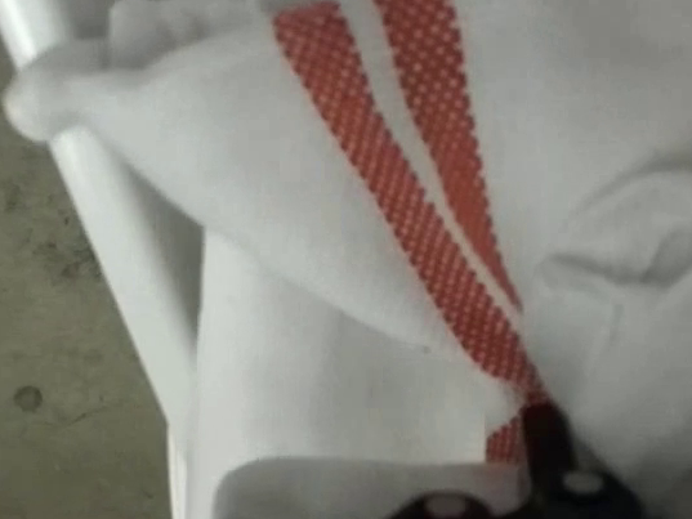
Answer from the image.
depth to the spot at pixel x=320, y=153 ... 152 mm
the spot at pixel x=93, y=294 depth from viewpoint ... 1104 mm
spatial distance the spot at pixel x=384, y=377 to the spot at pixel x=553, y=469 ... 45 mm
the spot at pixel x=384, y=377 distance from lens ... 163 mm
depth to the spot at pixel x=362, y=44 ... 148 mm
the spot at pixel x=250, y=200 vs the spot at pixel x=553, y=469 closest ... the spot at pixel x=553, y=469
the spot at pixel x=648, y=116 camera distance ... 139 mm
